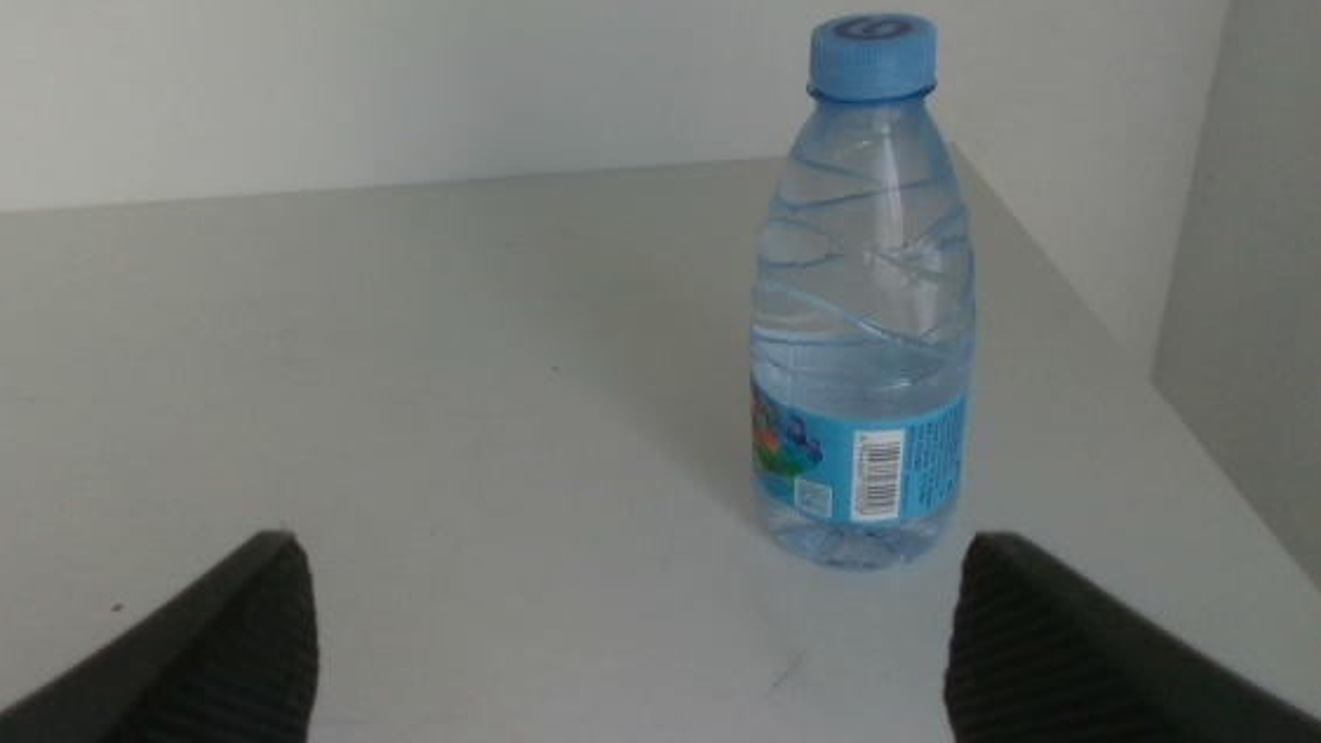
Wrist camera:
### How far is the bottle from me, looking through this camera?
29.6 cm

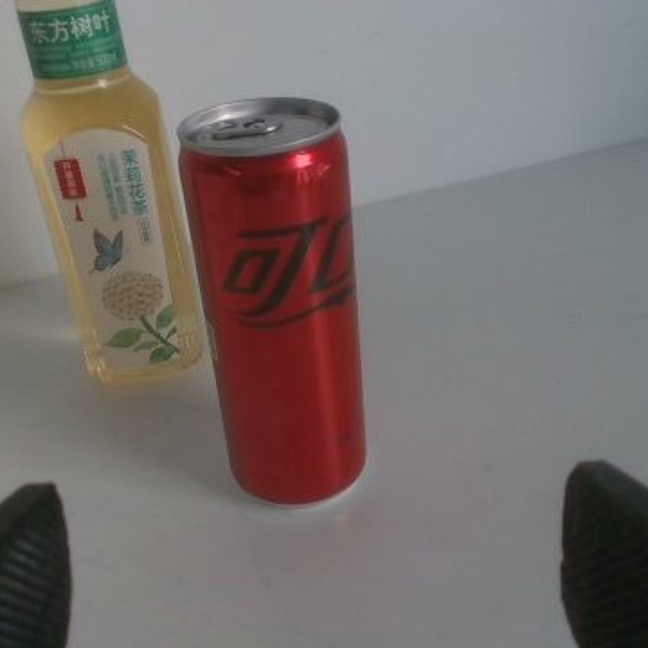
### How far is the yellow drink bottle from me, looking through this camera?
36.4 cm

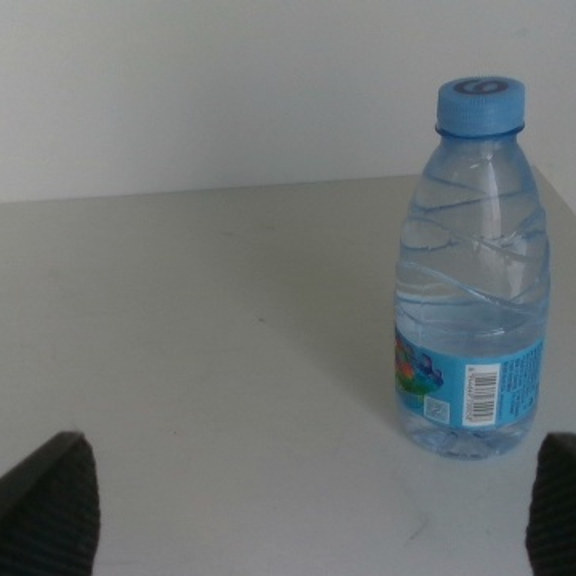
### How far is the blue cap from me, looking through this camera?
26.4 cm

